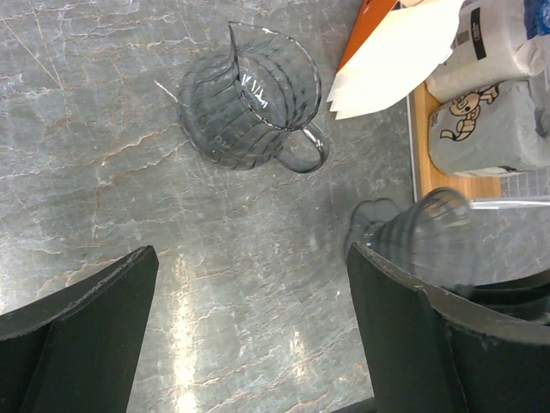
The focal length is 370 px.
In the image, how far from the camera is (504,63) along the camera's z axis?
42.6 centimetres

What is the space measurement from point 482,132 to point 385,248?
219 millimetres

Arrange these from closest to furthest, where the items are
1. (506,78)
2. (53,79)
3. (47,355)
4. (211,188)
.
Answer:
(47,355) → (53,79) → (211,188) → (506,78)

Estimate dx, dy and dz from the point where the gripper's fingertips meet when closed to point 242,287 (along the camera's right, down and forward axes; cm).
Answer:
(-2.2, 5.9, 20.4)

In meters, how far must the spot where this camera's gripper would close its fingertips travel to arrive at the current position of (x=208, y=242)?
0.197

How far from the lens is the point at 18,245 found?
0.259 metres

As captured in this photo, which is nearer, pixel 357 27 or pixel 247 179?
pixel 247 179

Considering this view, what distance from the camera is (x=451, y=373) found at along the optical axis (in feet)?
0.243

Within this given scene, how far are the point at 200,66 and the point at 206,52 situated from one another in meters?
0.023

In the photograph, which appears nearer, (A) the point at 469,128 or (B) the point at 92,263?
(B) the point at 92,263

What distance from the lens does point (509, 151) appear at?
0.420 meters

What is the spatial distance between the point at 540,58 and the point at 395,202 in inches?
9.01

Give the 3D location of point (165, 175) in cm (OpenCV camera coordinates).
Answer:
(-9.6, -2.8, 32.1)

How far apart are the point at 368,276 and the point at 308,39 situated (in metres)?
0.363

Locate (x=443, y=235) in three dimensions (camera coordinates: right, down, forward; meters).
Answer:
(0.155, 0.027, 0.350)

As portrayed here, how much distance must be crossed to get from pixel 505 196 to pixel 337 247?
1.207 ft

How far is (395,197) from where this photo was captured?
0.478 metres

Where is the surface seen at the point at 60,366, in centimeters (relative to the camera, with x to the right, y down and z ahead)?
(-4.4, 3.3, 7.4)

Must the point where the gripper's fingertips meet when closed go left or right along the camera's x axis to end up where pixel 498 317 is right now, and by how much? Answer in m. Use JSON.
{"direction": "right", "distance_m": 0.059}

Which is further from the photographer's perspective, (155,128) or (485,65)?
(485,65)

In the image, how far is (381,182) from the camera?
1.527ft

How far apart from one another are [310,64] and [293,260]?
0.629ft

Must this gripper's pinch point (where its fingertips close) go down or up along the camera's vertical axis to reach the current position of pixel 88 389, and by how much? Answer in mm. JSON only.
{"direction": "down", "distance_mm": 25}

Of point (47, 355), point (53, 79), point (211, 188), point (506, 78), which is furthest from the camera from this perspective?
point (506, 78)

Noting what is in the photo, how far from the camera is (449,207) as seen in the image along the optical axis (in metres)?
0.337

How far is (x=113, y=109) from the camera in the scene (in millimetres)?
302

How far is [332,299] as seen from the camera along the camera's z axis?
0.410m
